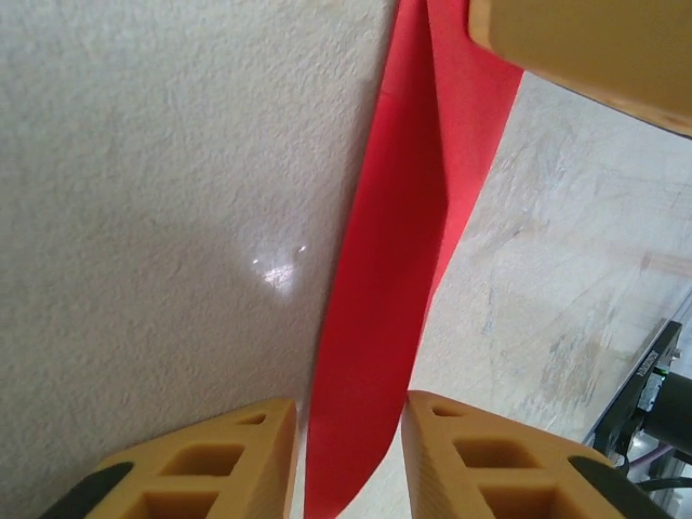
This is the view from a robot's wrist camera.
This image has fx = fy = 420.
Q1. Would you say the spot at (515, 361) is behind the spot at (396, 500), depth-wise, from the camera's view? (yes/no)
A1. Yes.

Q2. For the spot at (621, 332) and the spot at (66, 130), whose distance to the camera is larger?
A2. spot at (621, 332)

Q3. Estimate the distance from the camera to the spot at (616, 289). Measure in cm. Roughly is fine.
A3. 26

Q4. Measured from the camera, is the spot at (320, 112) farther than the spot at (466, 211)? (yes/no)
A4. No.

